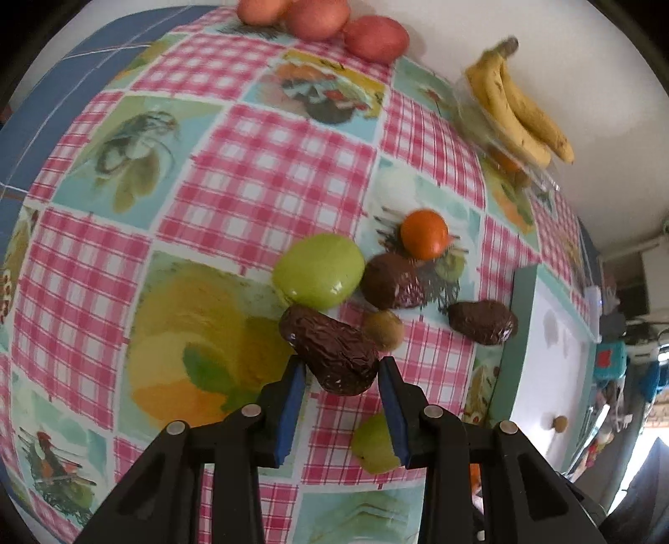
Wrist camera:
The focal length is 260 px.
* **range the surface at (487, 224) to the surface at (368, 89):** 17.9 cm.
* **Distance (the surface at (399, 331), the surface at (160, 316)):** 13.8 cm.
* **depth reading for the surface at (368, 89):** 19.5 cm.
* **the surface at (325, 350) depth:** 11.1 cm.
* **direct distance the surface at (325, 350)–the surface at (312, 190):** 10.6 cm.
* **distance from camera to the surface at (399, 331):** 14.7 cm.
* **which farther the surface at (312, 190) or the surface at (487, 224):** The surface at (487, 224).
